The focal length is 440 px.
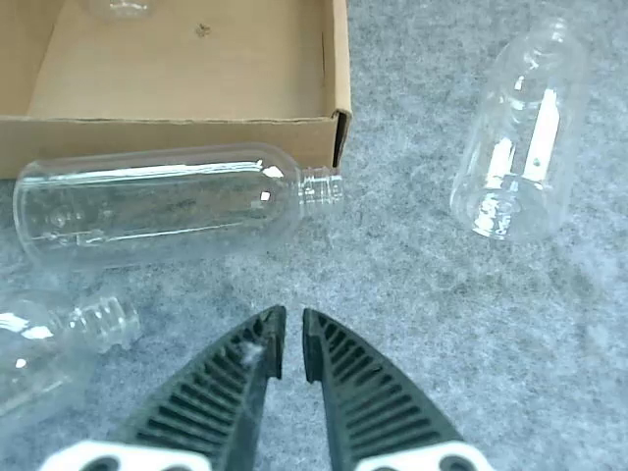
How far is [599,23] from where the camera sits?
247mm

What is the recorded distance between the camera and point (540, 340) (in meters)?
0.164

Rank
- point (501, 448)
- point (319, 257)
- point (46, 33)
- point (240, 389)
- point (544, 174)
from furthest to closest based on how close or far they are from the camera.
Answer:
point (46, 33)
point (544, 174)
point (319, 257)
point (501, 448)
point (240, 389)

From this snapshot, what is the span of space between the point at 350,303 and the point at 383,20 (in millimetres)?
163

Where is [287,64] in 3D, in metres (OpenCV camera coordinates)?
(-0.019, -0.086, 0.222)

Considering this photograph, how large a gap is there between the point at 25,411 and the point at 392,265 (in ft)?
0.433

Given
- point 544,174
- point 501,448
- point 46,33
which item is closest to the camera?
point 501,448

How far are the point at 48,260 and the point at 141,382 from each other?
57mm

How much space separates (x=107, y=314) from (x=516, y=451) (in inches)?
5.53

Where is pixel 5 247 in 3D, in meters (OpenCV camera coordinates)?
(-0.126, 0.005, 0.175)

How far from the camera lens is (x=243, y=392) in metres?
0.091

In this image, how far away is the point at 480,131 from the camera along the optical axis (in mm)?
208

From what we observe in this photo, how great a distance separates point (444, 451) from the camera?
0.245 ft

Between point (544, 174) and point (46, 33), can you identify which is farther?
point (46, 33)

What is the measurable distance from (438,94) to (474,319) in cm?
11.3

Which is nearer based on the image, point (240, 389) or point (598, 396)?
point (240, 389)

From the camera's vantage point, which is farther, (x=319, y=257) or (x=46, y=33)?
(x=46, y=33)

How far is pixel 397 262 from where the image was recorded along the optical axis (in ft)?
0.578

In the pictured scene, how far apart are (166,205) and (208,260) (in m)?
0.027

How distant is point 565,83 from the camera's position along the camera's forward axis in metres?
0.224

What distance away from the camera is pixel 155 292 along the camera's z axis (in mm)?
168

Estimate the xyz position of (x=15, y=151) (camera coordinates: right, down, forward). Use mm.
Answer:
(-118, -32, 168)

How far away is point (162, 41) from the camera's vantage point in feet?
0.743
